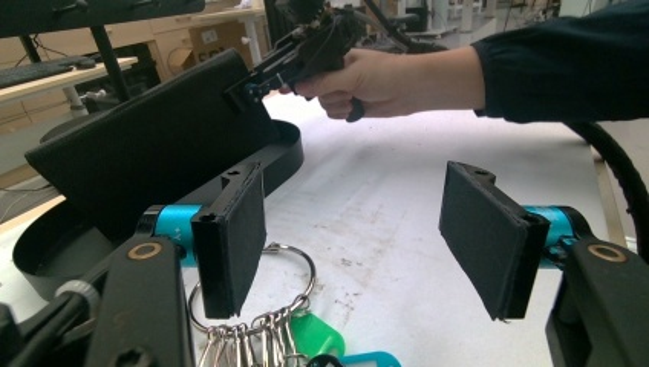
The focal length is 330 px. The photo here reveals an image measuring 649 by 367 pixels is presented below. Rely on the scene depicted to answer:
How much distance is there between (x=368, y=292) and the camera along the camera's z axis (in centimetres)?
22.0

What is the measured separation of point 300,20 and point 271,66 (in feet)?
0.182

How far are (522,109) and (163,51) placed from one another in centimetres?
277.4

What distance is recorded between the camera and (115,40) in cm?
225.4

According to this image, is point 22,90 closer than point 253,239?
No

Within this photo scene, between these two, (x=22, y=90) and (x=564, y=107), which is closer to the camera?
(x=564, y=107)

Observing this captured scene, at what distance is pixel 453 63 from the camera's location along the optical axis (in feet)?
1.101

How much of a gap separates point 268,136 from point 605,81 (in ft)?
1.064

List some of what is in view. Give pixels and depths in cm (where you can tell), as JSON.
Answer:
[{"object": "coloured tags", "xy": [322, 340], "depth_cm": 18.8}, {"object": "key ring", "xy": [253, 294]}]

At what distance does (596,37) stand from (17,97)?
1540 millimetres

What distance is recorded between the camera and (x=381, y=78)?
332mm

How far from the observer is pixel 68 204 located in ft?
1.044

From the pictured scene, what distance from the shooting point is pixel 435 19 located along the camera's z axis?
168.69 inches

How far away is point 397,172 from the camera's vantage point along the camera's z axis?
348mm

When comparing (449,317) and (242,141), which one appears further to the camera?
(242,141)

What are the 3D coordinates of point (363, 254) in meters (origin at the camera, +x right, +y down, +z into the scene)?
(0.029, 0.054, 0.251)

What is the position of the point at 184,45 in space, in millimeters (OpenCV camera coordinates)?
(-1089, -1075, 2563)

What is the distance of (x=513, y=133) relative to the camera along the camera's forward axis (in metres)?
0.394
